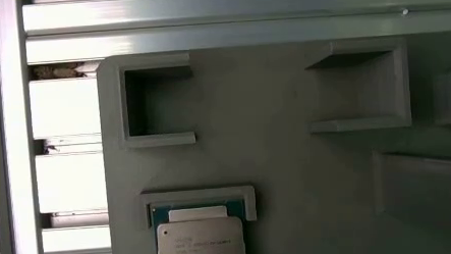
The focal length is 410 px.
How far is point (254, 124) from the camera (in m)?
0.21
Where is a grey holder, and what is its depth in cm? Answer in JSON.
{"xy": [363, 84], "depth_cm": 20.3}
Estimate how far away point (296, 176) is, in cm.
21.2
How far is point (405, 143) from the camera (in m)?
0.21
